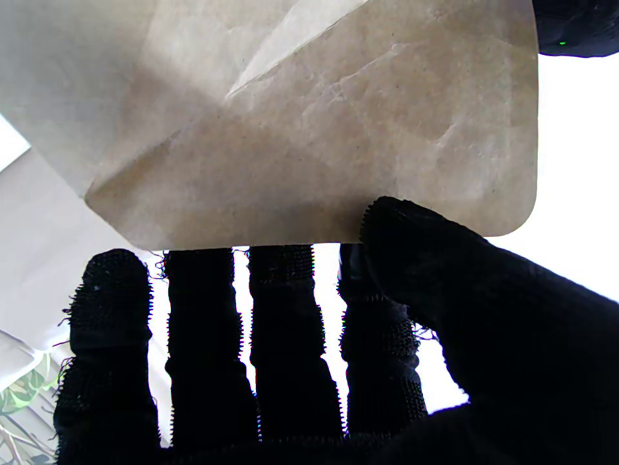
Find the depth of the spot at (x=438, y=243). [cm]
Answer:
The camera is separated from the spot at (x=438, y=243) by 7.3 cm.
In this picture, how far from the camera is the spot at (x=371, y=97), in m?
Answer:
Seen from the camera, the spot at (x=371, y=97) lies at a depth of 0.100 m.
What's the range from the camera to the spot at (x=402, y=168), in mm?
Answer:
The spot at (x=402, y=168) has a depth from the camera of 107 mm.
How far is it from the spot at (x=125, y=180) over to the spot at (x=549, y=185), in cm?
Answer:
Measured in 3D, the distance from the spot at (x=125, y=180) to the spot at (x=549, y=185) is 86.5 cm.
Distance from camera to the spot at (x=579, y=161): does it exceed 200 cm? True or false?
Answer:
false
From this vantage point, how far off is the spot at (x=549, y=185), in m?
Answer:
The spot at (x=549, y=185) appears at a camera distance of 0.751 m.
